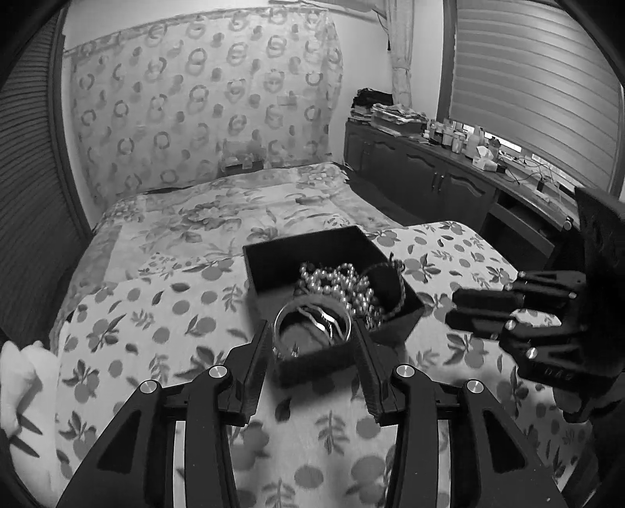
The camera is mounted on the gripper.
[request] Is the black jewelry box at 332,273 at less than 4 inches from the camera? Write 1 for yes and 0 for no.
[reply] 0
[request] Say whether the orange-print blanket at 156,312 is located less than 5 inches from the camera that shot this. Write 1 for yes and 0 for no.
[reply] 0
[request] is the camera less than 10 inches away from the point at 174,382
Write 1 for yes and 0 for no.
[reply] 1
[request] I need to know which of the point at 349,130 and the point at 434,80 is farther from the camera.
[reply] The point at 349,130
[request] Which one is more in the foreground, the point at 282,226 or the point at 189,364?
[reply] The point at 189,364
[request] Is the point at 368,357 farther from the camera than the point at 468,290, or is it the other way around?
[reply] The point at 468,290
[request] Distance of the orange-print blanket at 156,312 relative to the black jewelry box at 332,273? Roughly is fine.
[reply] Approximately 8 inches
